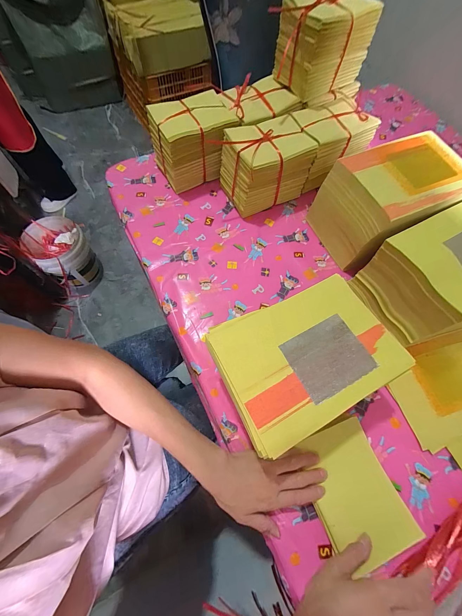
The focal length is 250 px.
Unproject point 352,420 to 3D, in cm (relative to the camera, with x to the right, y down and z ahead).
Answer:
(19.5, 18.1, 39.8)

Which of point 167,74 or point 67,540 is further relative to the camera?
point 167,74

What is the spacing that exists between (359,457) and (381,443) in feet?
0.189

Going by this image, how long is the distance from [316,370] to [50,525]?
30.0 centimetres

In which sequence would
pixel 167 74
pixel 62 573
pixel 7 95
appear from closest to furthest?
1. pixel 62 573
2. pixel 7 95
3. pixel 167 74

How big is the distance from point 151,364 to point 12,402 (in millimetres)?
408

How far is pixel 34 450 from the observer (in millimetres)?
210

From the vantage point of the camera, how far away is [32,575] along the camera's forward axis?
17.0cm

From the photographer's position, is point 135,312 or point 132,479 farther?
point 135,312

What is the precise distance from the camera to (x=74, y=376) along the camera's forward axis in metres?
0.293

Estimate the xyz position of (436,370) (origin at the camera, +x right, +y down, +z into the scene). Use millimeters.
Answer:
(383, 115, 461)

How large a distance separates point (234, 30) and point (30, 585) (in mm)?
1416

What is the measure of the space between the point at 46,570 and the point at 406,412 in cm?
49.9

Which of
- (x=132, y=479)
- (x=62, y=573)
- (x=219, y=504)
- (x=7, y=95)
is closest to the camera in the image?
(x=62, y=573)

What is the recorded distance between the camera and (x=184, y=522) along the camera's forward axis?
2.989 feet

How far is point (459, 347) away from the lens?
18.27 inches

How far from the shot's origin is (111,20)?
146.0 centimetres

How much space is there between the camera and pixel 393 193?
0.417 m

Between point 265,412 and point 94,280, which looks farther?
point 94,280

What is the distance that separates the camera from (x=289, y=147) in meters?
0.503

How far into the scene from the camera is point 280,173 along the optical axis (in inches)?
20.35

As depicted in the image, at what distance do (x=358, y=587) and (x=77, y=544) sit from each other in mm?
291

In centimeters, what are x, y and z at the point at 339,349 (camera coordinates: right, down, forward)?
(14.9, 5.6, 33.9)
